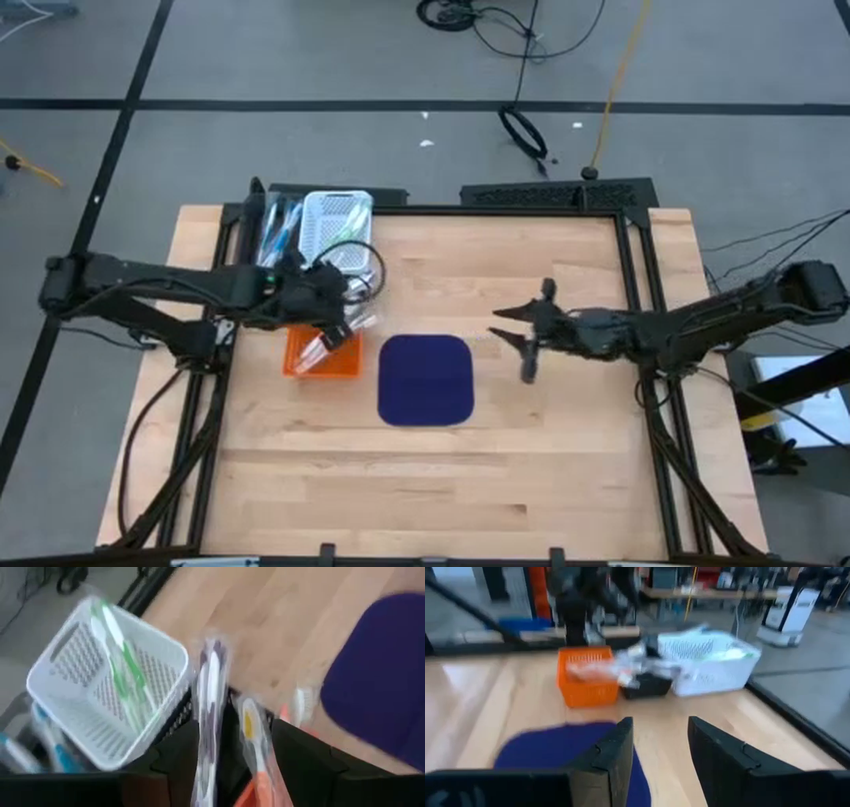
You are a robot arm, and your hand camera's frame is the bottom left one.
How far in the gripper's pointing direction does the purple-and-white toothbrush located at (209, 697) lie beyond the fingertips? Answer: roughly 9.8 centimeters
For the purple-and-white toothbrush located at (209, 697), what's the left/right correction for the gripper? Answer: left by 1.5 centimeters
